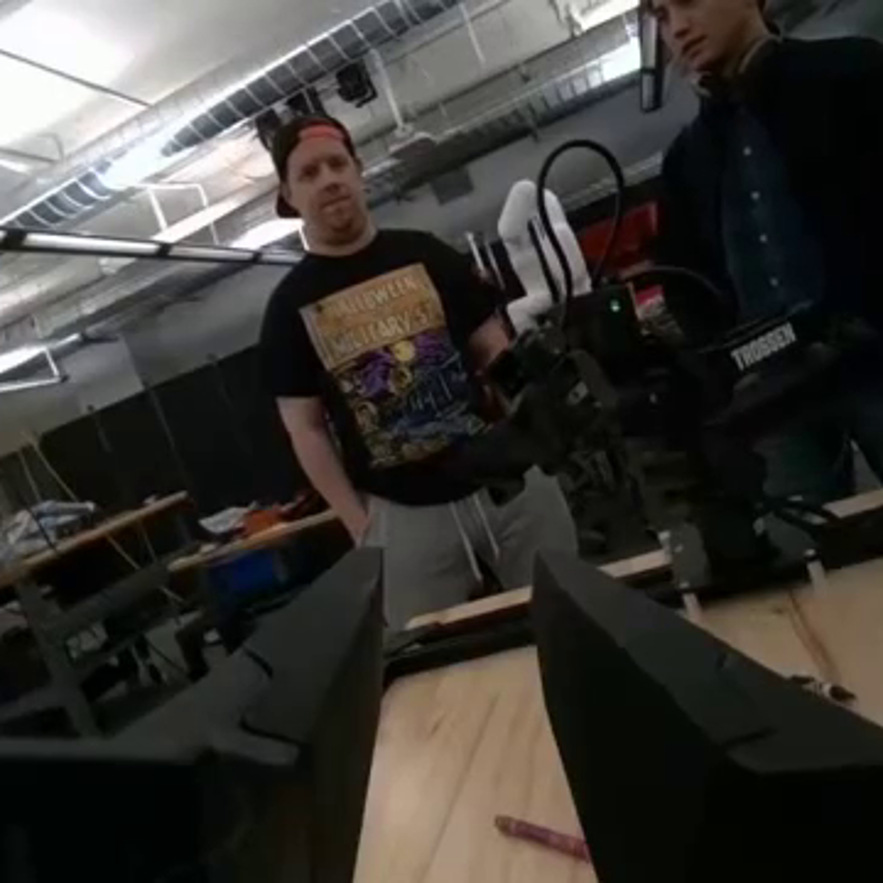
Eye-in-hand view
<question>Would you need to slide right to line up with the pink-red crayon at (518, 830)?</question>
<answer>yep</answer>
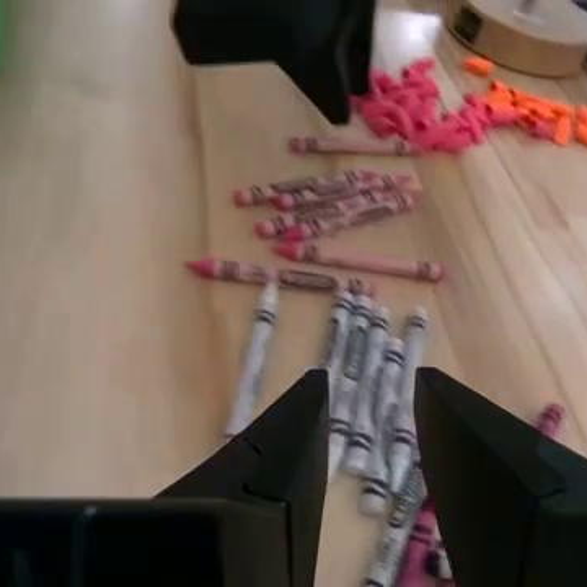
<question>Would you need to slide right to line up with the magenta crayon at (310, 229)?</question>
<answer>nope</answer>
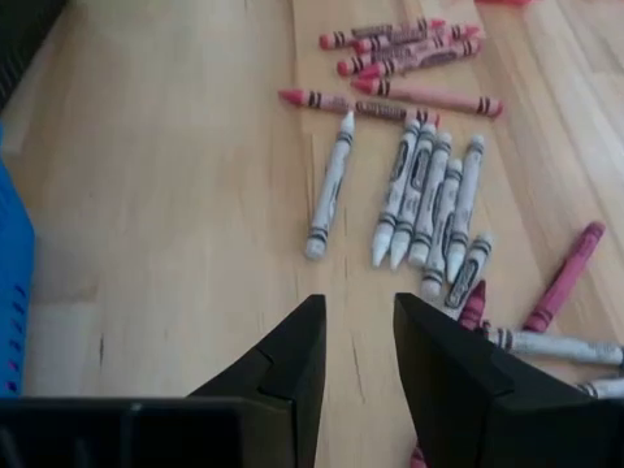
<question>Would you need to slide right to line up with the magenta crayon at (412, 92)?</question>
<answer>yep</answer>
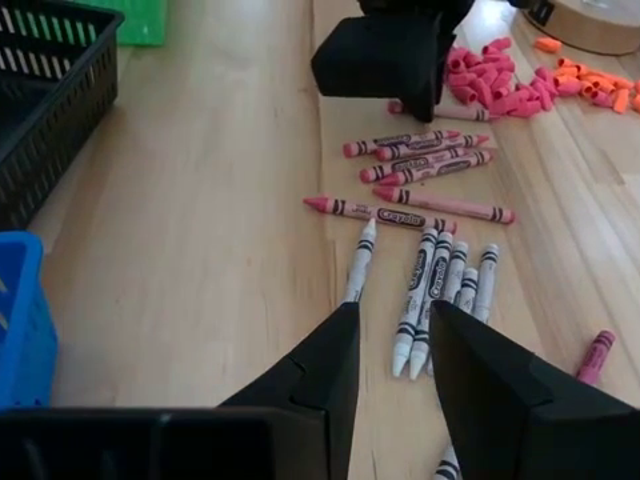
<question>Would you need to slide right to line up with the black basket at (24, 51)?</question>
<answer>nope</answer>
